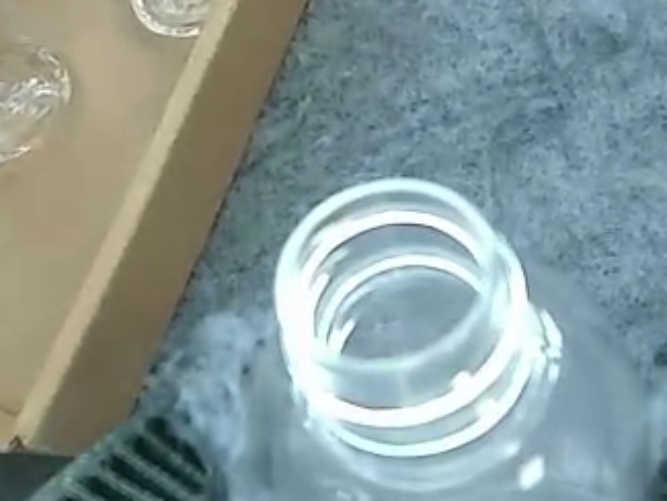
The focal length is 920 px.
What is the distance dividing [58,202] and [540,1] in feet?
0.434

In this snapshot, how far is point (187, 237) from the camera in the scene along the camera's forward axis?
0.214m

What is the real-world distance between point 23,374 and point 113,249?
0.191 ft

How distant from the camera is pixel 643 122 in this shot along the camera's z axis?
0.710ft

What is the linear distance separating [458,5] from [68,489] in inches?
6.74

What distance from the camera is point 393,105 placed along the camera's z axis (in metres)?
0.229

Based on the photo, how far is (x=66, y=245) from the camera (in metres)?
0.233

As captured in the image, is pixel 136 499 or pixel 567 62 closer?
pixel 136 499

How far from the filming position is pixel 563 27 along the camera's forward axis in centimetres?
22.6

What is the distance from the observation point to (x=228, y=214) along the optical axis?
0.752 feet

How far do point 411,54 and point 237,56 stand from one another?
0.160ft

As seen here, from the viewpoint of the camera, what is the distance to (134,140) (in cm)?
23.8

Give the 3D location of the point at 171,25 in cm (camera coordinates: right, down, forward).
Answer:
(-4.3, -6.0, 24.5)

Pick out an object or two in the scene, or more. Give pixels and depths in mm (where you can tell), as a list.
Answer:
- box wall (204,142): 205 mm
- open bottle (415,442)

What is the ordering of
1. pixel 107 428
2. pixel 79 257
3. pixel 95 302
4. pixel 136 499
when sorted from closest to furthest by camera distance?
1. pixel 136 499
2. pixel 95 302
3. pixel 107 428
4. pixel 79 257

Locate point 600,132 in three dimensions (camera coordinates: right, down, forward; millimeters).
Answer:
(62, -28, 218)

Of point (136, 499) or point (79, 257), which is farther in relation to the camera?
point (79, 257)

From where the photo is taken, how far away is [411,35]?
234 millimetres
